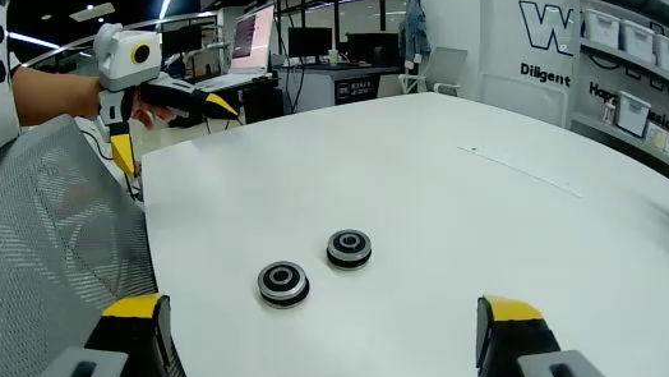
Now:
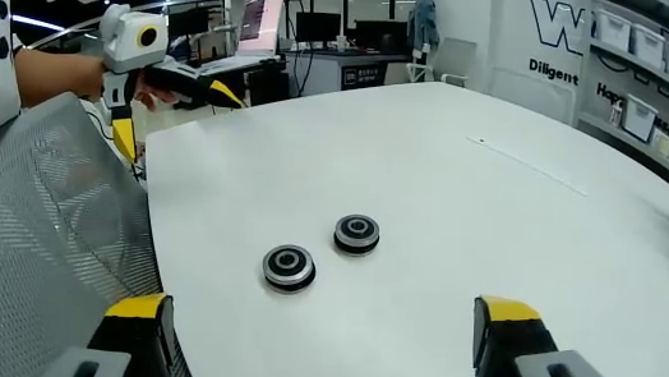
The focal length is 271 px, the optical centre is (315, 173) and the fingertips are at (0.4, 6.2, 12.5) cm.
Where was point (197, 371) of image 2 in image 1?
out of view
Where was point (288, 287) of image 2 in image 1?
[283, 302]
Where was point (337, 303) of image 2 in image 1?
[333, 315]
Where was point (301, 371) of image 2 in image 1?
out of view
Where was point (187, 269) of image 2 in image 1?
[185, 287]
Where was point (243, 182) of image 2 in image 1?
[237, 200]
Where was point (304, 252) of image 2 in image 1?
[297, 268]
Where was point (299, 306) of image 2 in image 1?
[294, 319]
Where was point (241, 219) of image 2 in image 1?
[236, 236]
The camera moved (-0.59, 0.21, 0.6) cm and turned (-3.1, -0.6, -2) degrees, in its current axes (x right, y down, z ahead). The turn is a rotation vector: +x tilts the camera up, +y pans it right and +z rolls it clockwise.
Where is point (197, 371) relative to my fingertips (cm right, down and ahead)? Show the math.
Match in image 1: out of view, so can't triangulate
Estimated depth ≈ 13.9 cm
Right of the camera ≈ -8.3 cm
Down from the camera ≈ 13.9 cm
From the fingertips = (right, down, depth) − fingertips = (-8.3, 13.9, 13.9) − (0.4, 6.2, 12.5) = (-8.7, 7.7, 1.4) cm
Would closing now pinch that exact spot? no
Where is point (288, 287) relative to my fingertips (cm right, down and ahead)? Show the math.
Match in image 1: (283, 302)
Lens distortion: small
Corrected for the turn = (283, 302) rotated by (3.1, 0.6, 2) degrees = (282, 283)
Parallax in x = 282 − 288 = -6 px, too small to triangulate
Estimated depth ≈ 20.2 cm
Right of the camera ≈ -2.2 cm
Down from the camera ≈ 9.1 cm
From the fingertips = (right, down, depth) − fingertips = (-2.2, 9.1, 20.2) − (0.4, 6.2, 12.5) = (-2.6, 2.9, 7.7) cm
Would closing now pinch that exact spot? no
